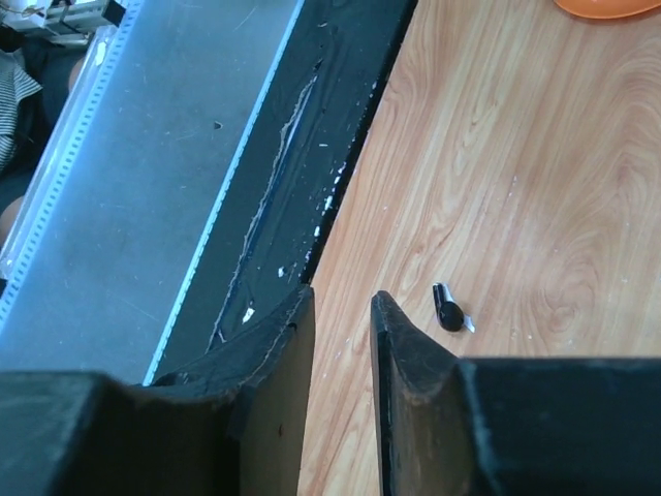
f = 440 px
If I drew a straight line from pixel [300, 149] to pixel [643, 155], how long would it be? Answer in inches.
9.5 in
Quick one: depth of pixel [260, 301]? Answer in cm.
34.7 cm
